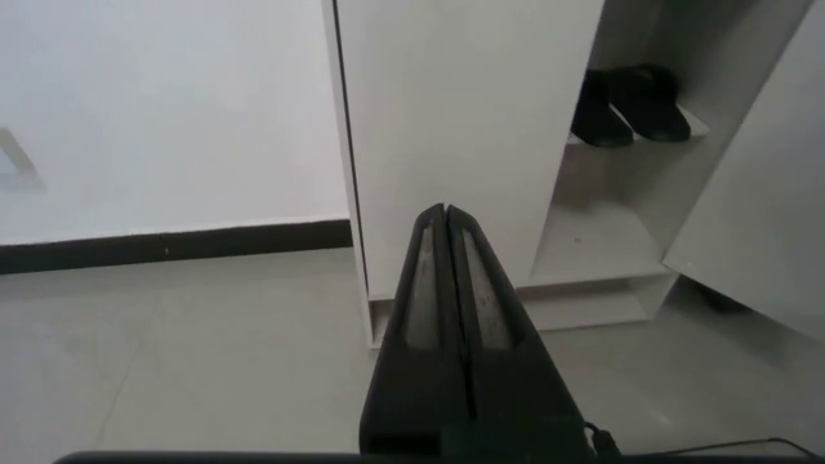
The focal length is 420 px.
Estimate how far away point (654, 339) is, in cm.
70.3
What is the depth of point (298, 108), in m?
0.662
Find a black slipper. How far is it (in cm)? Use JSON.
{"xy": [642, 84], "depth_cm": 60.2}
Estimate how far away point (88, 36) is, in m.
0.567
